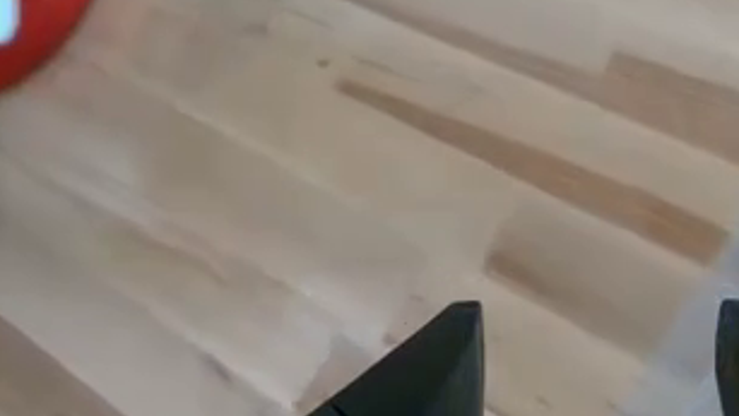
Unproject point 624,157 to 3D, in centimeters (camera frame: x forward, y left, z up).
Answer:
(31.7, -10.8, 2.1)

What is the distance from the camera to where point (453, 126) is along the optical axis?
0.359 m

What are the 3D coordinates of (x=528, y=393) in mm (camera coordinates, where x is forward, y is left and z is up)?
(308, -64, -74)

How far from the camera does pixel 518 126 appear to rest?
13.54 inches

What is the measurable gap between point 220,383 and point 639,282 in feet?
0.633

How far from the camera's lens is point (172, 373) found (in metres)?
0.386

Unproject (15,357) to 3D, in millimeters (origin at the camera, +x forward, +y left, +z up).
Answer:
(430, 170, -74)

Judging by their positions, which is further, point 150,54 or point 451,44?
point 150,54

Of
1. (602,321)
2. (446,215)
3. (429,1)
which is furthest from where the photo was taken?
(429,1)

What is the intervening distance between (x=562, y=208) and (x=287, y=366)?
0.140 meters

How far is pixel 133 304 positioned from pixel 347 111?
0.139 m

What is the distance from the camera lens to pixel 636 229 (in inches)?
12.06

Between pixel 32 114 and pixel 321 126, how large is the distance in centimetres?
18.4

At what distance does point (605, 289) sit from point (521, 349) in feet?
0.139

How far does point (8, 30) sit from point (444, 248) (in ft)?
0.716

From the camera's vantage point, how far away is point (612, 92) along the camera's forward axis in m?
0.328

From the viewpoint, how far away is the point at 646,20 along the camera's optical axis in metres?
0.331

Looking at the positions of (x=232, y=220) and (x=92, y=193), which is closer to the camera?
(x=232, y=220)

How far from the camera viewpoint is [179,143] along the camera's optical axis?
1.402 ft

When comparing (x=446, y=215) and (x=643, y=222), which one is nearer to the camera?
(x=643, y=222)

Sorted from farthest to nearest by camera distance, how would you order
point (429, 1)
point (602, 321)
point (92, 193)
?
1. point (92, 193)
2. point (429, 1)
3. point (602, 321)

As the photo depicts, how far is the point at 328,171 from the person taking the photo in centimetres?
38.2

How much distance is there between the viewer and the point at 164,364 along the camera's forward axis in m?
0.389
